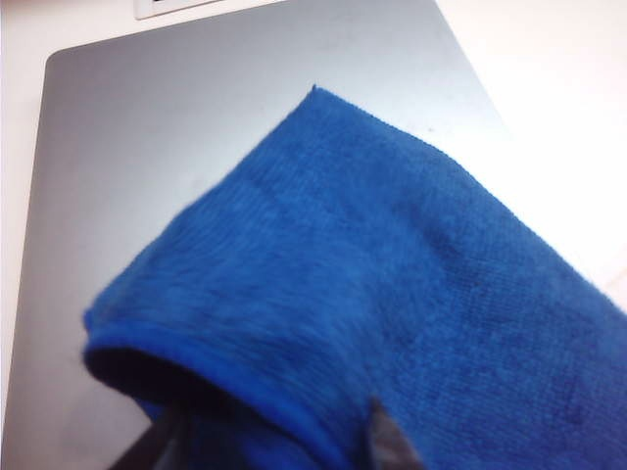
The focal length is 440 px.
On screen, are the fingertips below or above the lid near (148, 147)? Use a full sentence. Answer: The fingertips appear below the lid near (148, 147) in the picture.
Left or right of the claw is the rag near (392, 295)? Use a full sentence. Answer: Relative to the gripper, the rag near (392, 295) is on the right.
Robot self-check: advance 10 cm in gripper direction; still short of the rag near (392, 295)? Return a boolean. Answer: false
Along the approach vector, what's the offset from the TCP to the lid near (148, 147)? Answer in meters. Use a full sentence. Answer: Measured along the approach axis, the fingertips are short of the lid near (148, 147) by 0.150 m.
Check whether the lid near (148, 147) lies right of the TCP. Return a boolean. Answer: false
